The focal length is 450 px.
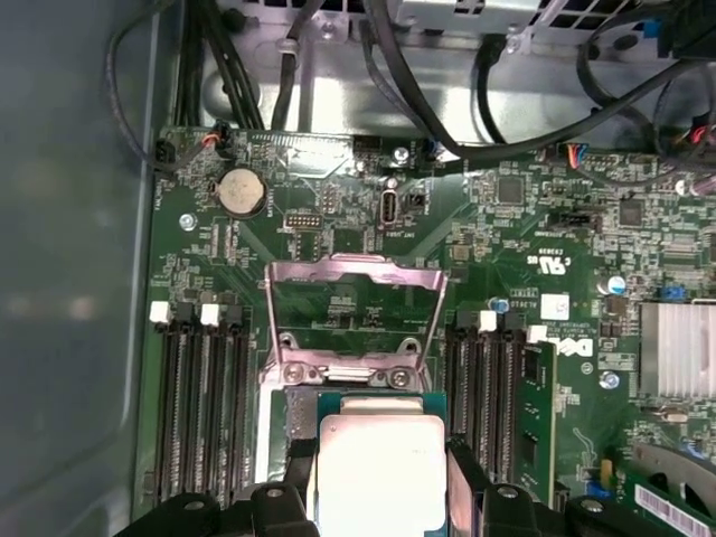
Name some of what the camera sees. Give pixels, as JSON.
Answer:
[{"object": "cpu cover", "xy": [356, 266]}]

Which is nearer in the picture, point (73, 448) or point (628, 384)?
point (73, 448)

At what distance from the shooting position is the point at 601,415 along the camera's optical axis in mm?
202

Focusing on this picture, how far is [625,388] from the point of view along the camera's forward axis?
0.667 ft

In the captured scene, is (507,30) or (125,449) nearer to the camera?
(507,30)

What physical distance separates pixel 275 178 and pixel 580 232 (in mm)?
143

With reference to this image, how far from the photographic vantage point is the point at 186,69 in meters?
0.218

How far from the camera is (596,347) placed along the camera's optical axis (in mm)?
204

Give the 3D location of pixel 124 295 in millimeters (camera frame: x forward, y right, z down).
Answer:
(183, -96, 9)

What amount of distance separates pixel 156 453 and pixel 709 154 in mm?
285

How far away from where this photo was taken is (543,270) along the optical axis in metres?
0.205

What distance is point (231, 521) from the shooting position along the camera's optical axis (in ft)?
0.327

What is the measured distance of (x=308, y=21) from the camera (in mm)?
216

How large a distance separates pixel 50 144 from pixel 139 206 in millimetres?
59

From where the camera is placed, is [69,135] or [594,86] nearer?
[69,135]

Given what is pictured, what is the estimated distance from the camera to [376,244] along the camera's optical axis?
0.663 ft

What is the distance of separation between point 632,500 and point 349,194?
6.75 inches

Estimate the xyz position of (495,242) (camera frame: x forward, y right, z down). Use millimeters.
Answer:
(204, 64, -14)
